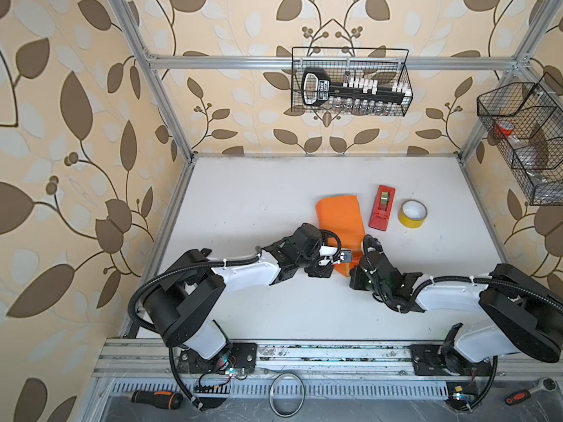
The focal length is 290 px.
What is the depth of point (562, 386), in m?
0.722
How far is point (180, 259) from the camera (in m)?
0.486
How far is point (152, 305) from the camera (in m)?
0.455
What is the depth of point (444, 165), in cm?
120.8
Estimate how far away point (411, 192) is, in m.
1.104
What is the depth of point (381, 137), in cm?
118.0
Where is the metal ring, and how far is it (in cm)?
(280, 374), 69.1 cm
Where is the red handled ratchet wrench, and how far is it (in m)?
(548, 385), 0.706 m
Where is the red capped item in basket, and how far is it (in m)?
(503, 127), 0.891 m
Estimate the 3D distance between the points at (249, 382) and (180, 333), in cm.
39.1
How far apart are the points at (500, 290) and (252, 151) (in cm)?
100.2
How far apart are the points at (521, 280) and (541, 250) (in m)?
0.510
